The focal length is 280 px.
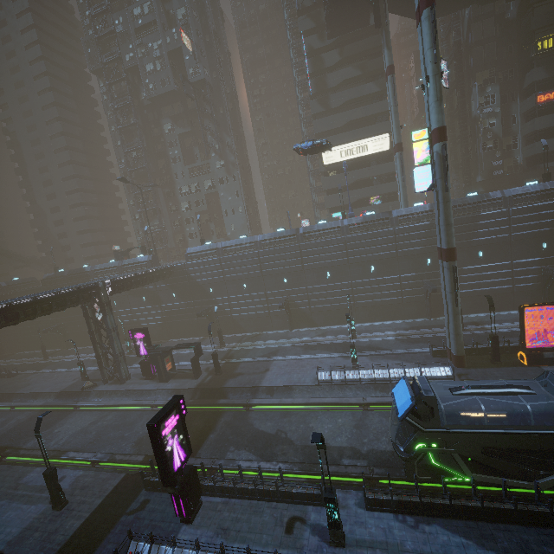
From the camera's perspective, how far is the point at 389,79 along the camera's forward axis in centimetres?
3375

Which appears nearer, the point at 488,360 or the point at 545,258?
the point at 488,360

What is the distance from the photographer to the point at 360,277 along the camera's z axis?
119 feet

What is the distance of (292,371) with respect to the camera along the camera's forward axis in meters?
27.7

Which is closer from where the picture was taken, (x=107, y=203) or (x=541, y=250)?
(x=541, y=250)

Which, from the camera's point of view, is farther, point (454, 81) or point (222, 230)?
point (222, 230)

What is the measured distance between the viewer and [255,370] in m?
29.5

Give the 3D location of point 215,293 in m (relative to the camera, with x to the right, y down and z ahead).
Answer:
(-9.27, 2.56, 42.06)

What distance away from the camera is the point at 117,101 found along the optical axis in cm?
5300

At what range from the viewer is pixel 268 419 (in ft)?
74.7

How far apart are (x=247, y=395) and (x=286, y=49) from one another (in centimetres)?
7995

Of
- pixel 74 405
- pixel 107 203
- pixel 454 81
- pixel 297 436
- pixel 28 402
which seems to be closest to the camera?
pixel 297 436

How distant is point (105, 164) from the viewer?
6919 cm

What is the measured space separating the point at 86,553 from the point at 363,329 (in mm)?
30551

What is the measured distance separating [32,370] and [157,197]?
3557 cm

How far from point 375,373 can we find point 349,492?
1102cm

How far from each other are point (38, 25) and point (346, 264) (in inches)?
3163

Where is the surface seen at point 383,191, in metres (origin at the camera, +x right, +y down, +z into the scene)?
(17.07, -13.61, 44.22)

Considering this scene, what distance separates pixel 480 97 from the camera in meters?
38.7

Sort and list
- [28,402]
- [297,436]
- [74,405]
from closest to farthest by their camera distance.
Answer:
[297,436] → [74,405] → [28,402]

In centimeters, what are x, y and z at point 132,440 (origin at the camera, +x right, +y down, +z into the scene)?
(-1210, 1370, 2325)

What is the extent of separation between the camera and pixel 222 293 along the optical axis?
41.8 m

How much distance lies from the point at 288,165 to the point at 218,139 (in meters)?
26.5
